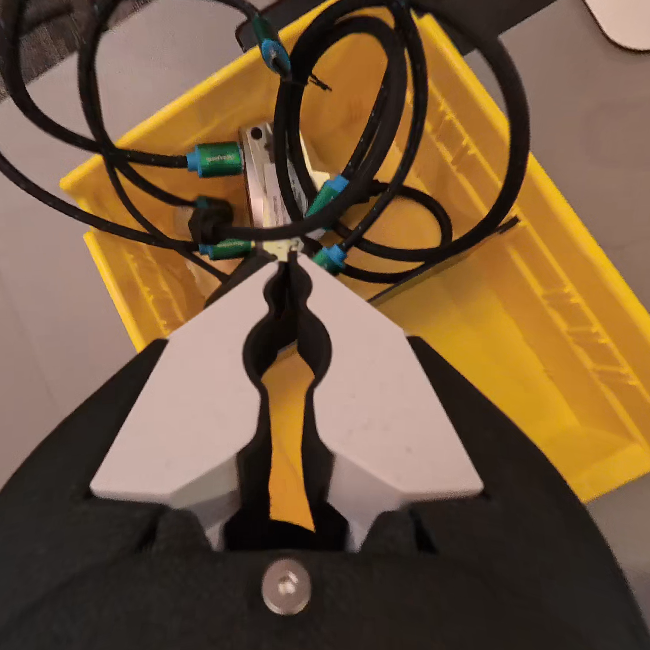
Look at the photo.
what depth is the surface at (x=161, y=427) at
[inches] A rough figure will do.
Somewhere near 3 in.
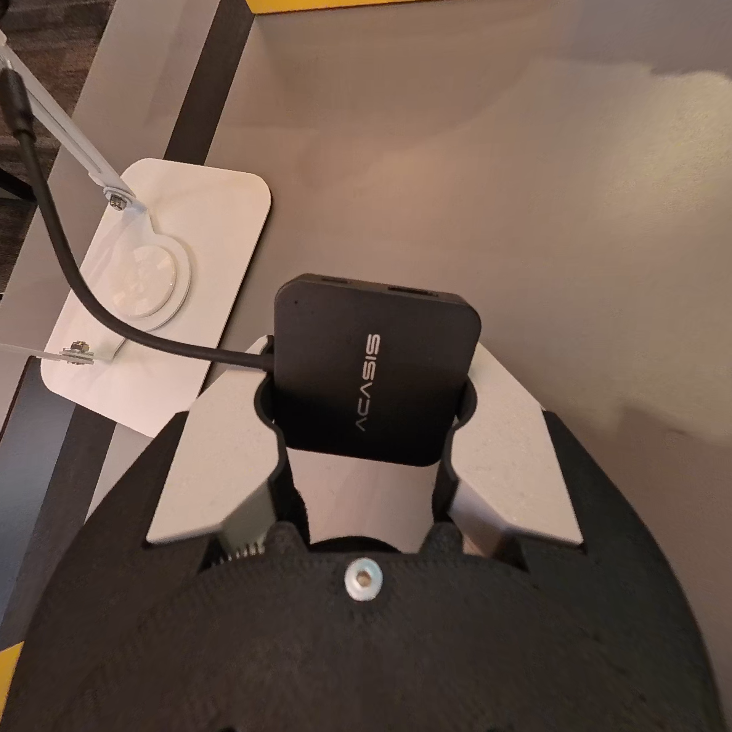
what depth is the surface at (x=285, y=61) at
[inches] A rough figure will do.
Somewhere near 11 in.
